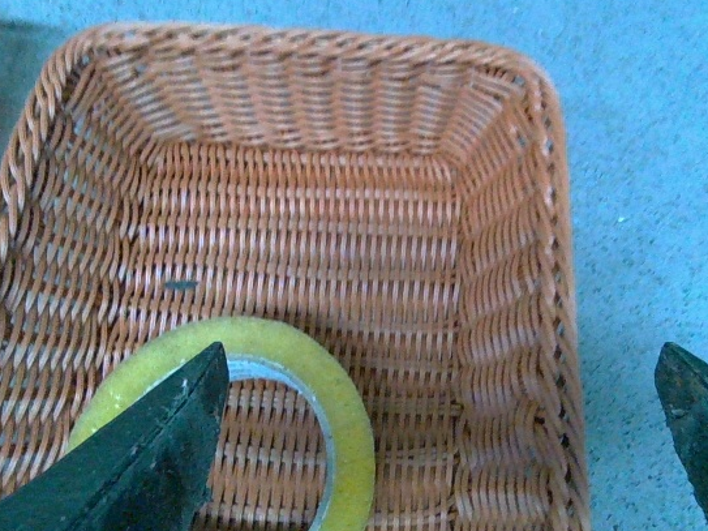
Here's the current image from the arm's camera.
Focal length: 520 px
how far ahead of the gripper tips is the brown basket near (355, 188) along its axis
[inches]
7.1

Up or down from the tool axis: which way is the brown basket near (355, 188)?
down

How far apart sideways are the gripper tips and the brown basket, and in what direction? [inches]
1.1 to the left

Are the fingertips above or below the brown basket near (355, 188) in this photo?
below

